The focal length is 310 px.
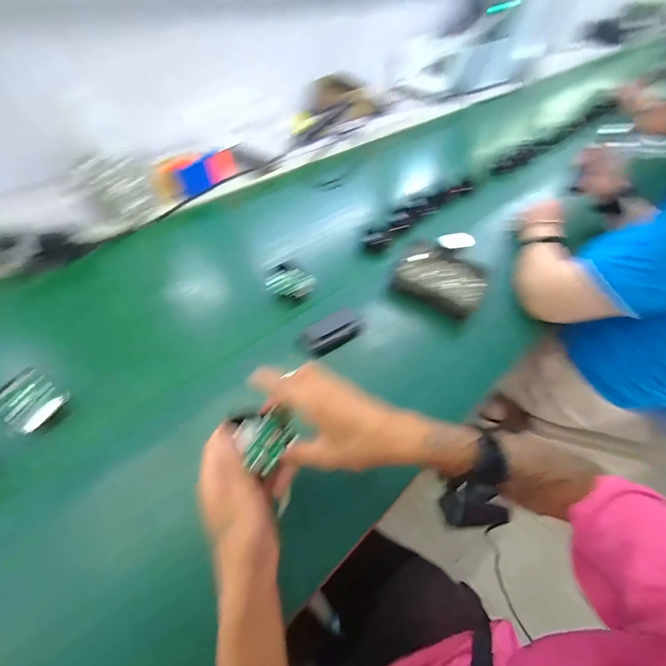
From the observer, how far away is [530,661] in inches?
12.72

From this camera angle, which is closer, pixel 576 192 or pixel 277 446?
pixel 277 446

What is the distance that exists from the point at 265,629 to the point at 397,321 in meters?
0.523

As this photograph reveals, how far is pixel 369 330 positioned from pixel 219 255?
650 mm

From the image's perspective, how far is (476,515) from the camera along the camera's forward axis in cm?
27.9

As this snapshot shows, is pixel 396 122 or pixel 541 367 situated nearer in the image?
pixel 541 367

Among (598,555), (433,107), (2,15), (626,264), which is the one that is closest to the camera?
(598,555)

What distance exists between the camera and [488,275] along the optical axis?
697 mm

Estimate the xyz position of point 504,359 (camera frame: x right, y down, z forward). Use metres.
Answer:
(0.411, 0.064, 0.751)

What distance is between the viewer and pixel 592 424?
25.30 inches

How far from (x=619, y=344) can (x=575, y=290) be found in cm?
15.1

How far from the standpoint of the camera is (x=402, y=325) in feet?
2.164

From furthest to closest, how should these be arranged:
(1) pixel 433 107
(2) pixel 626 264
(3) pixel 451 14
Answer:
(1) pixel 433 107 → (3) pixel 451 14 → (2) pixel 626 264

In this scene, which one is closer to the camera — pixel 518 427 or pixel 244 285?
pixel 518 427

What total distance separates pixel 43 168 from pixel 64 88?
20.6cm

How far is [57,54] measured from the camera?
74.8 centimetres

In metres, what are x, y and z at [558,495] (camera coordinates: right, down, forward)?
(0.213, 0.153, 0.294)

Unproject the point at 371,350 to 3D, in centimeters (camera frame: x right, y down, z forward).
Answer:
(8.5, 3.8, 69.3)

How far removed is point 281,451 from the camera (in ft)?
1.014

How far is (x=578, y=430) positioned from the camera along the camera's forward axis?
26.58 inches

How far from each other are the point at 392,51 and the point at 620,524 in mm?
1614

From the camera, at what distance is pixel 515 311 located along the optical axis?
2.242 ft

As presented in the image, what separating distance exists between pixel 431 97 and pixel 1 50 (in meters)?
1.283
